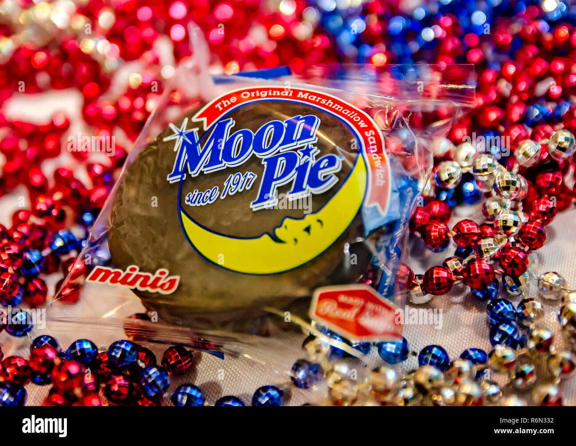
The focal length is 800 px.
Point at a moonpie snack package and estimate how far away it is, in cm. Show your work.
Position in the image: (268, 191)
Edges: (61, 292), (472, 93)
Size in the image = sqrt((472 - 61)^2 + (292 - 93)^2) = 457 px
True size ≈ 10.2 cm
Distance = focal length * true size / size in the image = 800 * 10.2 / 457 = 17.9 cm
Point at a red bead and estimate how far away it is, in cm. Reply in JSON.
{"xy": [478, 274], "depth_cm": 18.2}
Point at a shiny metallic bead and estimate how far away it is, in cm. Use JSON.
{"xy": [383, 382], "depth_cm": 17.2}
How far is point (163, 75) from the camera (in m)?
0.23
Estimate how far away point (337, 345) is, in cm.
17.8
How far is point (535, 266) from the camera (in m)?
0.20
